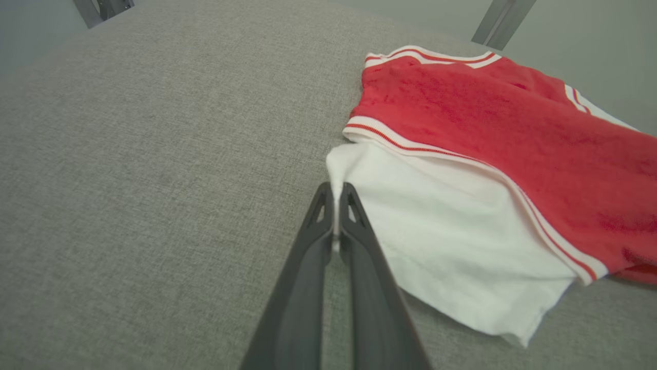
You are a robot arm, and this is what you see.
does the spot at (x=95, y=141) sit closer to the lens than the spot at (x=181, y=62) does
[A] No
[B] Yes
-> B
Where along the depth axis is the spot at (x=443, y=240), counting from the camera?
[A] 0.048 m
[B] 0.078 m
[C] 0.205 m
[D] 0.126 m
-> D
Give the depth of the spot at (x=129, y=292) relative to the camera.
[A] 0.441 m
[B] 0.219 m
[C] 0.054 m
[D] 0.109 m
-> D
Range to the spot at (x=374, y=200)?
[A] 0.059 m
[B] 0.027 m
[C] 0.128 m
-> C
Tell me the distance from the viewpoint to the spot at (x=80, y=178).
[A] 0.071 m
[B] 0.250 m
[C] 0.134 m
-> C
From the camera, how far is the spot at (x=248, y=289)?
[A] 0.026 m
[B] 0.115 m
[C] 0.055 m
-> B
